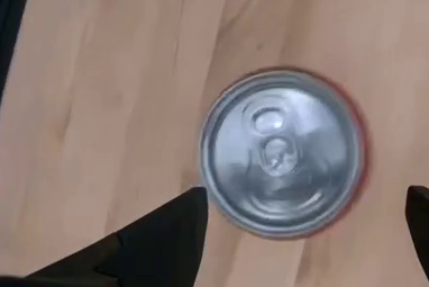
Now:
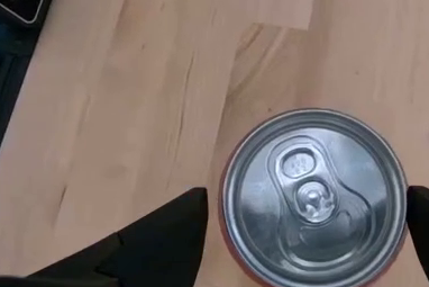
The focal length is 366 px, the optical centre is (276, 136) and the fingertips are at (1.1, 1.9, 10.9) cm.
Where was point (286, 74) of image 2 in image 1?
[278, 11]
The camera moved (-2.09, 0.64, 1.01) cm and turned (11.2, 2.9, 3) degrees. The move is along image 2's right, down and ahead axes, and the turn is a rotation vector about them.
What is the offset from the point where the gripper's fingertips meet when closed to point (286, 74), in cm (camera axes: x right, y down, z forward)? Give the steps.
Same point in image 1: (278, 11)
Lens distortion: small
Without the rotation = (278, 11) rotated by (-11.2, -2.9, -3) degrees = (255, 87)
Parallax in x = 255 − 286 = -31 px
Pixels from centre = 255 − 276 = -21 px
Depth = (focal length × move right − pixels from centre × move ahead) ÷ parallax = (366 × (-2.09) − (-21) × 1.01) ÷ (-31) = (-764.94 − (-21.21)) ÷ (-31) = -743.73 ÷ (-31) = 24.0 cm
Right of the camera = (x − centre x) × depth ÷ focal length = (286 − 276) × 24.0 ÷ 366 = 0.7 cm
Down from the camera = (y − centre y) × depth ÷ focal length = (74 − 136) × 24.0 ÷ 366 = -4.1 cm
From the fingertips = (right, down, depth) − fingertips = (0.7, -4.1, 24.0) − (1.1, 1.9, 10.9) = (-0.4, -6.0, 13.1) cm
Would the fingertips close on that exact spot? no
